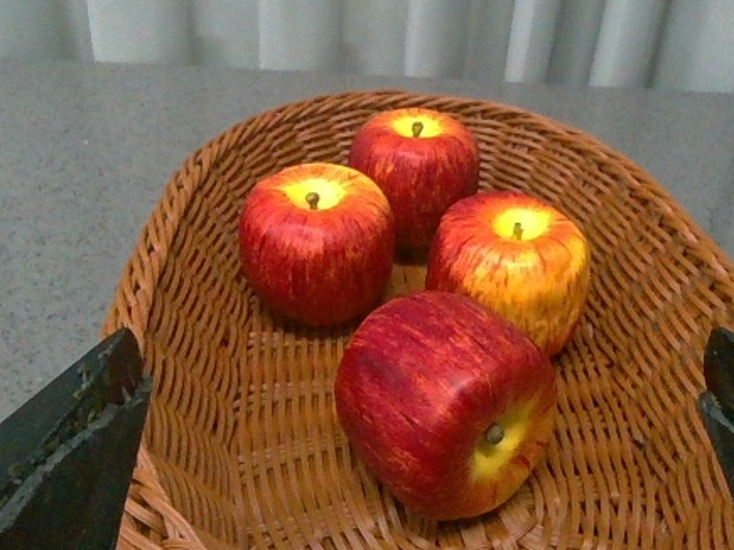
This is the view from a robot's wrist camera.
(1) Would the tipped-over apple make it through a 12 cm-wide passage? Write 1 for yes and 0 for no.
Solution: 1
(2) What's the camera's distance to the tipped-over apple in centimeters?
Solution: About 19.7 cm
